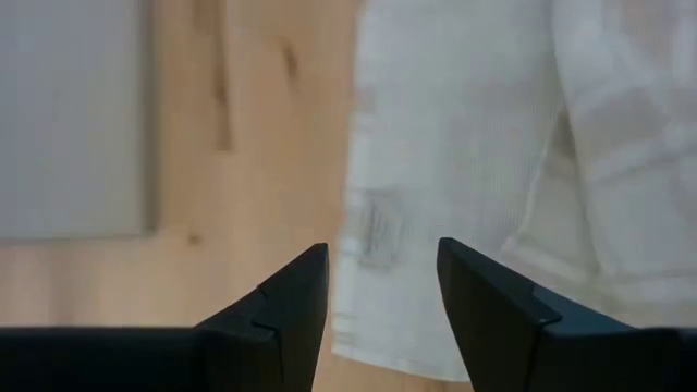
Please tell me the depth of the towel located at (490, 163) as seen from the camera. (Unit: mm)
The depth is 195 mm.
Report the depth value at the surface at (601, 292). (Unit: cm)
17.6 cm from the camera.
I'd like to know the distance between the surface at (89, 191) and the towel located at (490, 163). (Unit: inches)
Estimated: 11.7 in.
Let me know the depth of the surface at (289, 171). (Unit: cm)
Roughly 23.1 cm.
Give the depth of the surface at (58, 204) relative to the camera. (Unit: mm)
288 mm from the camera.
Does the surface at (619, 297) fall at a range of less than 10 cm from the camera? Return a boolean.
false
